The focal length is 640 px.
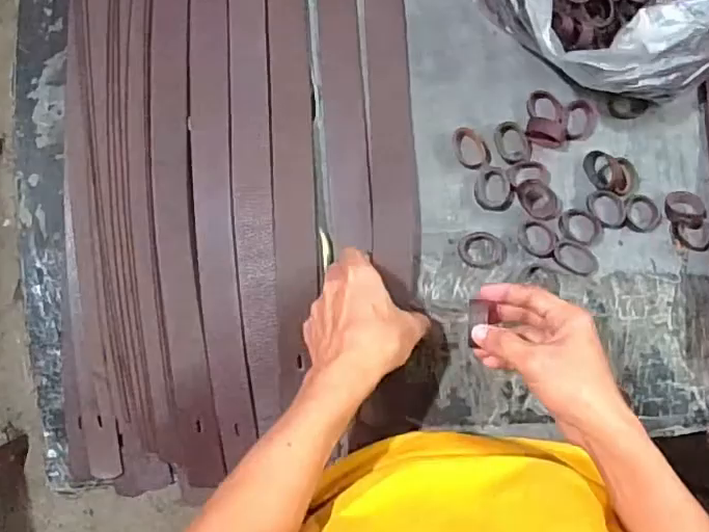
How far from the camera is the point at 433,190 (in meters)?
0.524

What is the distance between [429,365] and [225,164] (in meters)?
0.237

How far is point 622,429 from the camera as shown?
1.213 ft

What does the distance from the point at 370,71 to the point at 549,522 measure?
384mm

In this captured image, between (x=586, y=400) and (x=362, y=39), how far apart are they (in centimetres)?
35.0

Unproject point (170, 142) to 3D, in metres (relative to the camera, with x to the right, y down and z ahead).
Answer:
(-0.155, -0.108, 0.525)

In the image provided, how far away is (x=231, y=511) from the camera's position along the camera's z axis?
0.336m

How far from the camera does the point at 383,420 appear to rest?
0.517 metres

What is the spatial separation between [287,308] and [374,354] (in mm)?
120

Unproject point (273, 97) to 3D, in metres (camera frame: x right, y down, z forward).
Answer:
(-0.069, -0.143, 0.528)

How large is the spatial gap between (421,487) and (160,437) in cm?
24.6

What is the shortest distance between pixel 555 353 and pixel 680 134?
0.263m

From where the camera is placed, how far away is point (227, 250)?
51.8 centimetres

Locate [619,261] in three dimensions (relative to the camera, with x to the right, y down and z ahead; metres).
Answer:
(0.222, -0.009, 0.509)

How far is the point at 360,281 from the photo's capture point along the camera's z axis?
0.459m

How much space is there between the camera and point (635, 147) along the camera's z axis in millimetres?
512

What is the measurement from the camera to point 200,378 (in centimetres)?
51.8

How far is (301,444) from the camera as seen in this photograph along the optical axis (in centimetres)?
37.4
